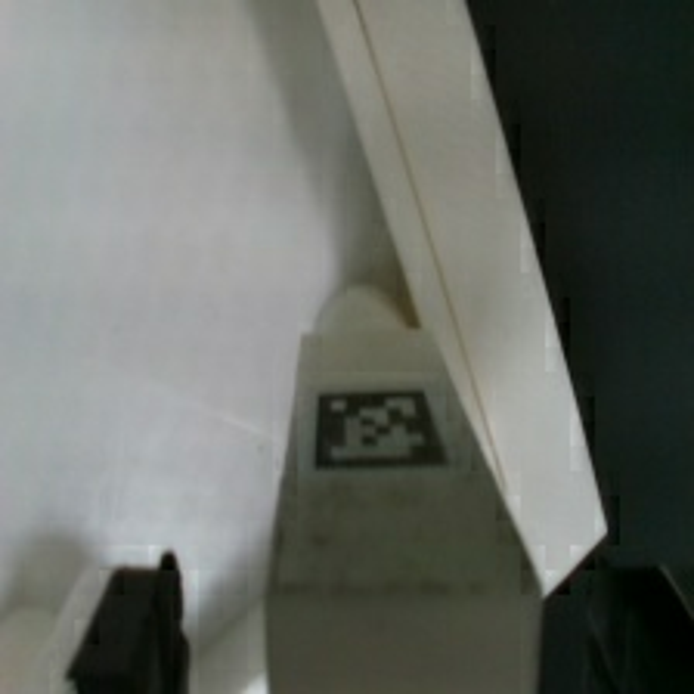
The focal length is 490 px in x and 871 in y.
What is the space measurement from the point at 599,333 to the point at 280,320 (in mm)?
97

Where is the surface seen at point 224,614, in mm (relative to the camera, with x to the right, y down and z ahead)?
(-40, 48, 155)

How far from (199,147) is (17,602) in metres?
0.098

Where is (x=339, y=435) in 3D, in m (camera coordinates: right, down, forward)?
(-0.002, 0.008, 0.077)

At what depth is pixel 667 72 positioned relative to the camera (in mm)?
141

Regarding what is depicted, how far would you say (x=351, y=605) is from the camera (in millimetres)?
59

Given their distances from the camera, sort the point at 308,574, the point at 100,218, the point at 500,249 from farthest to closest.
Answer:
the point at 100,218 → the point at 500,249 → the point at 308,574

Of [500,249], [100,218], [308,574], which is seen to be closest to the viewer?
[308,574]

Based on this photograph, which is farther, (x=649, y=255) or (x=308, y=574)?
(x=649, y=255)

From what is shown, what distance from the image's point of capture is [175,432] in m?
0.146

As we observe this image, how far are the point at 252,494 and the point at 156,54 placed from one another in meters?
0.075

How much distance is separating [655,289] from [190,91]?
0.459 feet

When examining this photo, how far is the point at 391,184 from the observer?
11.3cm

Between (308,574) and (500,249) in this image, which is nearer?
(308,574)

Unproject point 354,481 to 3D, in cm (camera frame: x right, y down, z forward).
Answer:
(0.0, 1.2, 7.4)

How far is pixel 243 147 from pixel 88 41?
43mm

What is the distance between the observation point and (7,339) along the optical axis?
5.51 inches

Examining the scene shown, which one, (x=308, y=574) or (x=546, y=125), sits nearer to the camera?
(x=308, y=574)

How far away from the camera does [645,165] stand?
14.4cm

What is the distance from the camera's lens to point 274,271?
0.464 ft

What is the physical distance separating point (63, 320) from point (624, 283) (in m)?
0.164

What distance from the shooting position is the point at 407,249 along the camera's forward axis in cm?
11.5

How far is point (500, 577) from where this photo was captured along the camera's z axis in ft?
0.197
